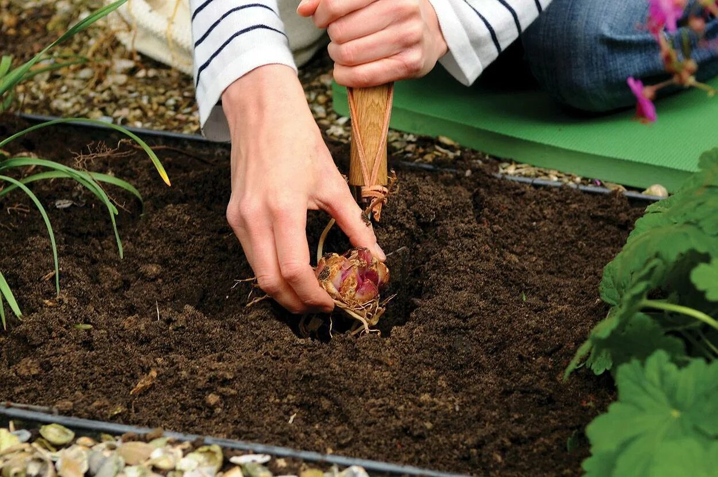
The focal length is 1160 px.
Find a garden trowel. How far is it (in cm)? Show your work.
Position in the image: (370, 146)
Opposite edges: (370, 219), (371, 87)
Span in the image = √((371 − 370)² + (219 − 87)²) = 132 px
True span ≈ 10.5 cm
Depth = focal length × true span / span in the image = 1160 × 10.5 / 132 = 92.3 cm
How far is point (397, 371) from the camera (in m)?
0.83
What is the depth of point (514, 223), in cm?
100.0
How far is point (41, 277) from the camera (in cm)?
91.5
